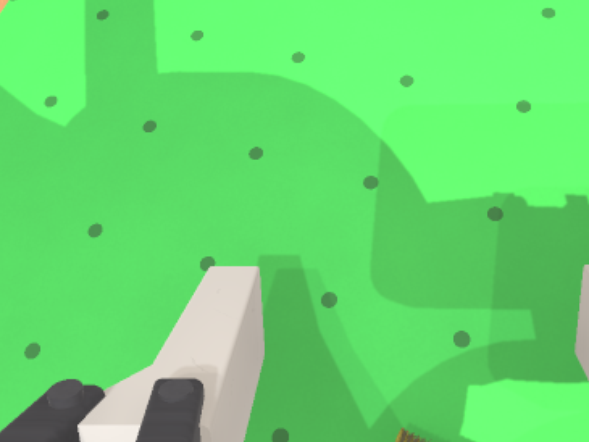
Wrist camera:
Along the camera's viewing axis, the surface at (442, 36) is 188 millimetres out.
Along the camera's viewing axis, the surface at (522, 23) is 185 millimetres out.
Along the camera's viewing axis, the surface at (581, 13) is 183 millimetres out.
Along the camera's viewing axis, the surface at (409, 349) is 157 millimetres out.
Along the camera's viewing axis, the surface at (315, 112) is 185 millimetres out.
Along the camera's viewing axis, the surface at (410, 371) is 155 millimetres out.
